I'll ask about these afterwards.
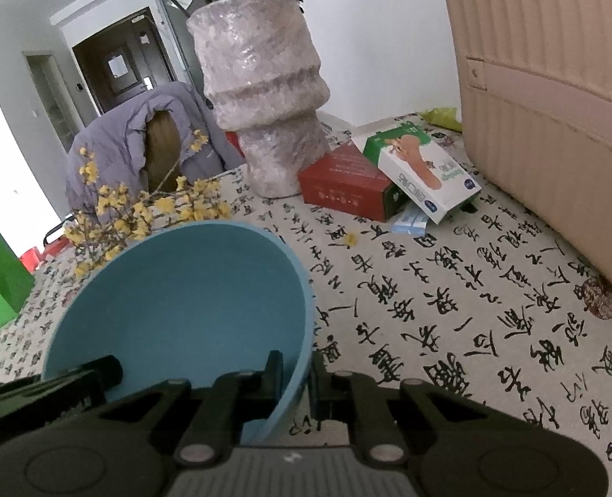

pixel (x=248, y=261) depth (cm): 17
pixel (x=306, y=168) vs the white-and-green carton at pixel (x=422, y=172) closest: white-and-green carton at pixel (x=422, y=172)
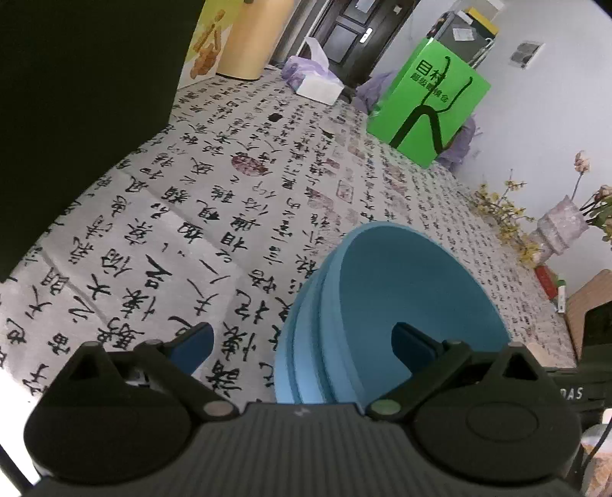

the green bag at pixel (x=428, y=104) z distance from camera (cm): 53
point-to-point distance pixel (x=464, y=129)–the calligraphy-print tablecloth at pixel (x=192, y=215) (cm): 132
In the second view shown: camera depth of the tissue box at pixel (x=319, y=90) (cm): 56
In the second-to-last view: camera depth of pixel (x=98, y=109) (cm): 362
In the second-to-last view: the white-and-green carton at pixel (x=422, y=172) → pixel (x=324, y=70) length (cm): 105
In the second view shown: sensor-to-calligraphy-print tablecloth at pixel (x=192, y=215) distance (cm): 24
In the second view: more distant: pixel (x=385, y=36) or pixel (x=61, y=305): pixel (x=385, y=36)
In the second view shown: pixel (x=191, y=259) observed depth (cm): 21
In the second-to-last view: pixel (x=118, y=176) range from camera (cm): 92
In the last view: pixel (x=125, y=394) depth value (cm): 6
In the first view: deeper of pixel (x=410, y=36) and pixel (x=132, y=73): pixel (x=132, y=73)
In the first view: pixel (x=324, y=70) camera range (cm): 112
